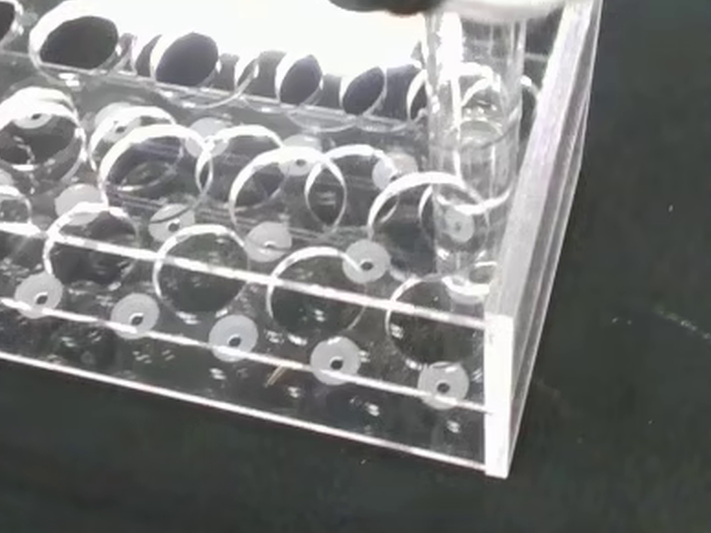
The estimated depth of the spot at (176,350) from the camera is 249 millimeters.
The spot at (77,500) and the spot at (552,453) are 100 millimeters apart.
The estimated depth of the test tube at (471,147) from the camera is 190 millimeters.
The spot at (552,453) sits 230 millimeters from the camera.
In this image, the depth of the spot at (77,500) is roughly 235 millimeters.
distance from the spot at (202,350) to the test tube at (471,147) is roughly 88 millimeters
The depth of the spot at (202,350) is 248 millimeters.
